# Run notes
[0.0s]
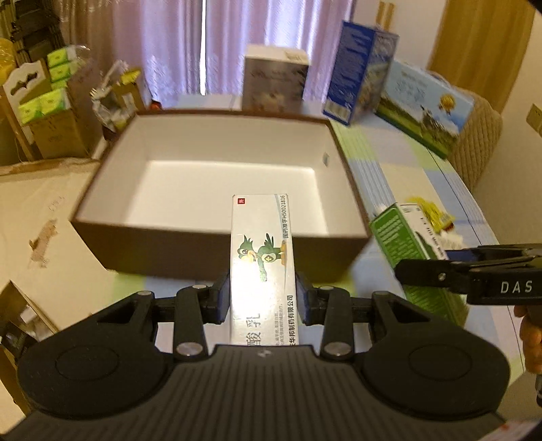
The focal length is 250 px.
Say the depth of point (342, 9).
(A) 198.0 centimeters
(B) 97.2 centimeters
B
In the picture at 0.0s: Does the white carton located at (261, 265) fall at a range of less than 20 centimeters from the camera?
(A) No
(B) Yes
B
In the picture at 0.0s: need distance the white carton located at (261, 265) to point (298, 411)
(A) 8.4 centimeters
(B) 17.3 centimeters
A
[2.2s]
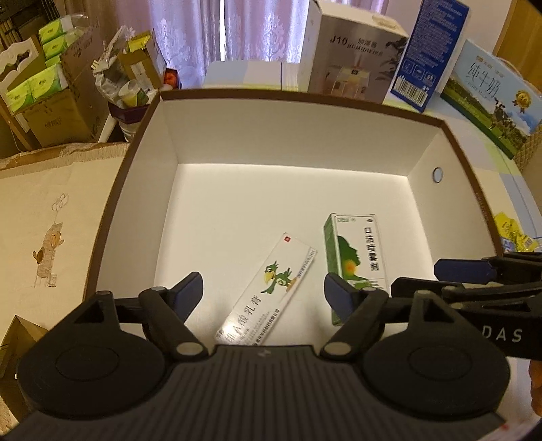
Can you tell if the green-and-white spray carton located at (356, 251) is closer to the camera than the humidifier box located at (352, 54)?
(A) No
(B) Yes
B
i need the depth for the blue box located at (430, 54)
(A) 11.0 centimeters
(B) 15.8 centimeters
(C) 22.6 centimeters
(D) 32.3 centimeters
D
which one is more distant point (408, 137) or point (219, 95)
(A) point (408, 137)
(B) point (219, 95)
A
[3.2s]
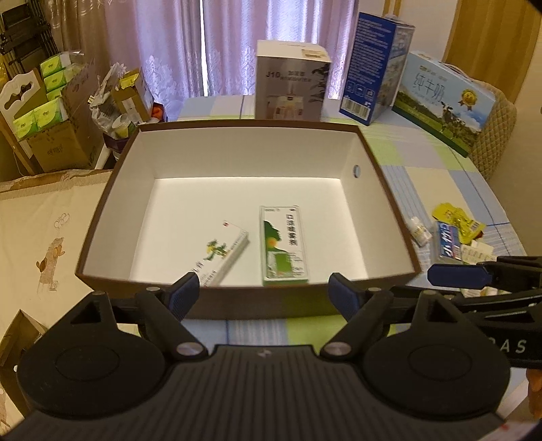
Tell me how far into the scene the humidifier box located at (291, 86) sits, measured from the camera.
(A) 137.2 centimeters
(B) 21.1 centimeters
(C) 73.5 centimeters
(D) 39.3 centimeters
D
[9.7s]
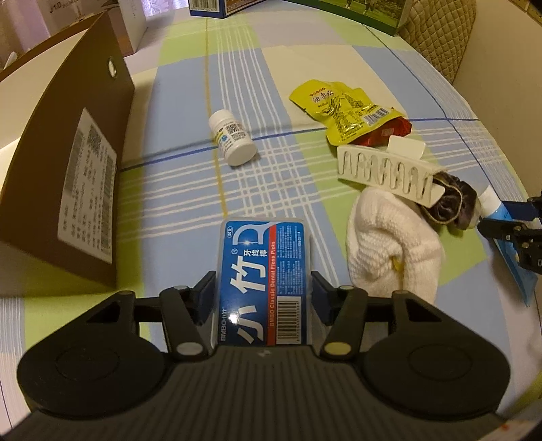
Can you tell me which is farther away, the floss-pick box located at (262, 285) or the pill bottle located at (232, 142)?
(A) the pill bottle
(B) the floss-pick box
A
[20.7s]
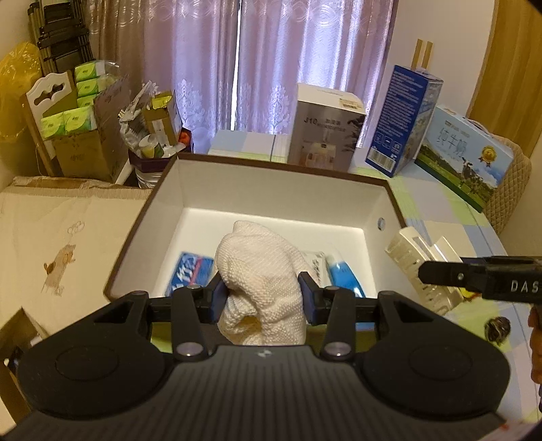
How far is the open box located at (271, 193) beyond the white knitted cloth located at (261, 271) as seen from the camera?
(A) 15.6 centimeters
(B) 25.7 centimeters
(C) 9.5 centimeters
B
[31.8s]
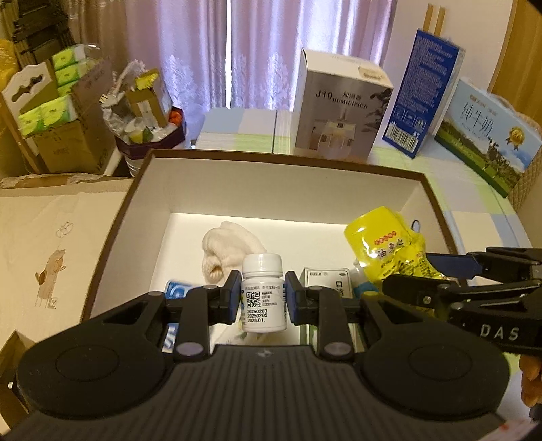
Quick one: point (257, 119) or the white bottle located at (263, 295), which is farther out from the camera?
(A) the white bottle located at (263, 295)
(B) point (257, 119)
B
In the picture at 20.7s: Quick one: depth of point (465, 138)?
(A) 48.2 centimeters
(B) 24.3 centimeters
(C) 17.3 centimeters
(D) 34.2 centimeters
A
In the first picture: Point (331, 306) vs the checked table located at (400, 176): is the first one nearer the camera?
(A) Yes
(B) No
A
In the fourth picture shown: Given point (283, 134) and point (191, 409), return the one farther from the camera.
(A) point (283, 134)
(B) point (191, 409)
A
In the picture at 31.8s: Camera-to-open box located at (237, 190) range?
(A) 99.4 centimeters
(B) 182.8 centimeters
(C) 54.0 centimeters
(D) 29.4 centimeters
D
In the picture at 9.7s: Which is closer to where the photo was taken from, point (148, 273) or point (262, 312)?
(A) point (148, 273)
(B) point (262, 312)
B
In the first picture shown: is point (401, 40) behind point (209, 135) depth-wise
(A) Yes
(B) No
A
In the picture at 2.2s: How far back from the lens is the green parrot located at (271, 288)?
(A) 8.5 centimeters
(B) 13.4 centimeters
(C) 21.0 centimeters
C
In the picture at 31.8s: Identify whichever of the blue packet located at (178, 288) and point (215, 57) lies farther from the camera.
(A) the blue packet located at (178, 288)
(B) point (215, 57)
B
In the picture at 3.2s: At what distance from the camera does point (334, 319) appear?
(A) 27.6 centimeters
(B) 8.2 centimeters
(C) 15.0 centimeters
A
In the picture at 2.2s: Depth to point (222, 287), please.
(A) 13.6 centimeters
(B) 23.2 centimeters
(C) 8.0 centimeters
B
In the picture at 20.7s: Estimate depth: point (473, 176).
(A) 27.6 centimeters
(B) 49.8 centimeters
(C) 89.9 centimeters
B
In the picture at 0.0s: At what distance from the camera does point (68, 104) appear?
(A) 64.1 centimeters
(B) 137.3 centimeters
A
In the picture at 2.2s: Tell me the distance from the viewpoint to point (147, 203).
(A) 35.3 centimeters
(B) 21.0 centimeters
B
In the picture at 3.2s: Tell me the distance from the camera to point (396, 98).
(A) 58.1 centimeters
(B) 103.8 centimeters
A
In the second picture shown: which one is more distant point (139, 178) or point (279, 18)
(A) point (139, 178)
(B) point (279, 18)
B
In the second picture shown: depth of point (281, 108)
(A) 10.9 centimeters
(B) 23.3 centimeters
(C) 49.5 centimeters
B
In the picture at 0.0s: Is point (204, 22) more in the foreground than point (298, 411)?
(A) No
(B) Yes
A
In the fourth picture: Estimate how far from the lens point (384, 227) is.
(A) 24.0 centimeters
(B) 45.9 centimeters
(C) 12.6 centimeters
C
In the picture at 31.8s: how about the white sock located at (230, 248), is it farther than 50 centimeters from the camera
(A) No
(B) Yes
A
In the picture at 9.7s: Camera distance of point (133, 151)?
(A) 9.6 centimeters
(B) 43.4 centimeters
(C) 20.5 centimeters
C
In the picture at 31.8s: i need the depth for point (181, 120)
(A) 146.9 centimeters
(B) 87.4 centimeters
B
